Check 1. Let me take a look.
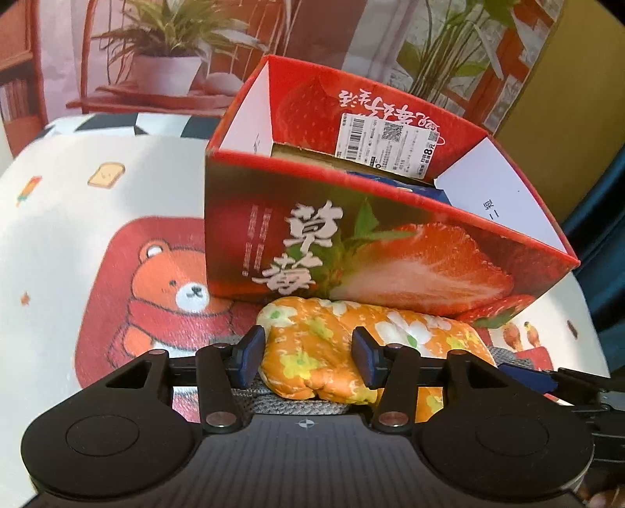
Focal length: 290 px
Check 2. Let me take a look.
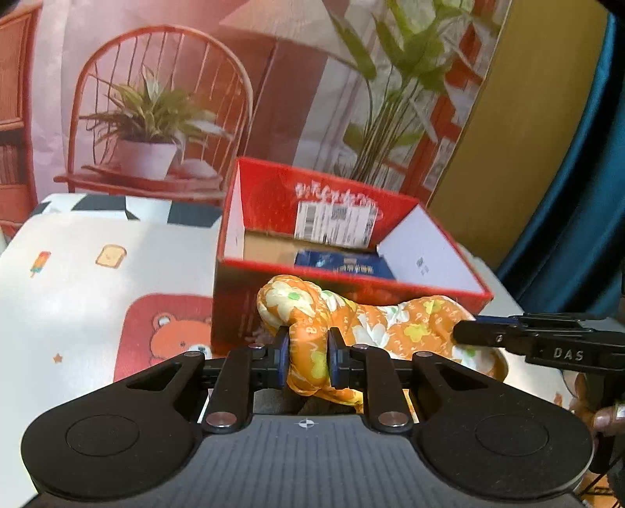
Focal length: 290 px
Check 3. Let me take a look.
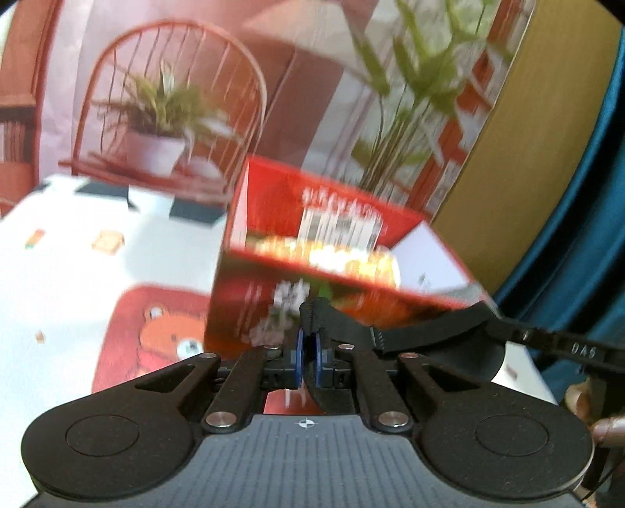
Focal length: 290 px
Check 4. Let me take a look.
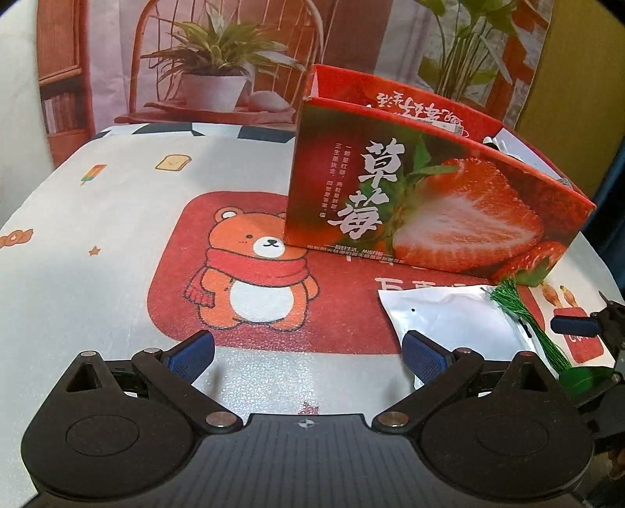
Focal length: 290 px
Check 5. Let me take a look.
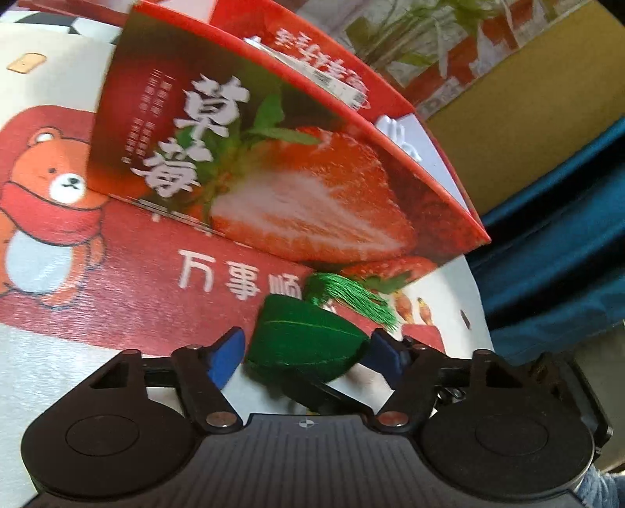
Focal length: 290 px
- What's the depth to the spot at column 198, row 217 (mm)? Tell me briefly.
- Close to 185 mm.
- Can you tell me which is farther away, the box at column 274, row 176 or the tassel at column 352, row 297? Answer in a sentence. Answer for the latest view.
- The tassel is the farther one.
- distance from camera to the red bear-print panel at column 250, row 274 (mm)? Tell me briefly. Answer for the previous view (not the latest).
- 225 mm.
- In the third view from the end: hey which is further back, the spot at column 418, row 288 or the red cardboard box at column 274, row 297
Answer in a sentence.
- The spot at column 418, row 288 is further.
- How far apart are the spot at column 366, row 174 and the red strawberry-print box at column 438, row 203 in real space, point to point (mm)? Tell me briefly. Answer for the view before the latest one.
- About 63 mm apart.
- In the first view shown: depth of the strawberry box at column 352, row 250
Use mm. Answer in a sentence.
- The depth is 171 mm.
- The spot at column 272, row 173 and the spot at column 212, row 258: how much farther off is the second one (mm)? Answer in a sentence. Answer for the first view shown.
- Depth difference is 51 mm.
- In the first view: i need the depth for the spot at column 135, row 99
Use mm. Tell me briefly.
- 448 mm, roughly.
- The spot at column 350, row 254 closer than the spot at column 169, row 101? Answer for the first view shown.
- yes
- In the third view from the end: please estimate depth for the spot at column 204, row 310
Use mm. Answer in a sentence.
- It's about 308 mm away.
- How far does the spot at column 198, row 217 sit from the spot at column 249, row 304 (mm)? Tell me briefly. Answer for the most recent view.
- About 69 mm, straight-line.
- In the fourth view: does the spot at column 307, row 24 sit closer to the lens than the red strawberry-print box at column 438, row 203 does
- no
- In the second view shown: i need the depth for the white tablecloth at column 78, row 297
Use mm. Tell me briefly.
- 270 mm or so.
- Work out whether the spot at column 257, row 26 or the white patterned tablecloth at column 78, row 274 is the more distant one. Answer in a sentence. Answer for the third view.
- The spot at column 257, row 26 is the farther one.
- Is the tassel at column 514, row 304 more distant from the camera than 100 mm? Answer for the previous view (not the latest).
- yes
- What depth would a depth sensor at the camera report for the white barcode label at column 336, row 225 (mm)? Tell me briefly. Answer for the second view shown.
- Estimated at 463 mm.
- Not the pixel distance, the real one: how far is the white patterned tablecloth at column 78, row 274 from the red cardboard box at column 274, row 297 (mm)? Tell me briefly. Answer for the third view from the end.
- Approximately 240 mm.
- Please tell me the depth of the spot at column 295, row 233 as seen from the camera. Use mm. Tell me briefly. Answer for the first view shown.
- Approximately 161 mm.
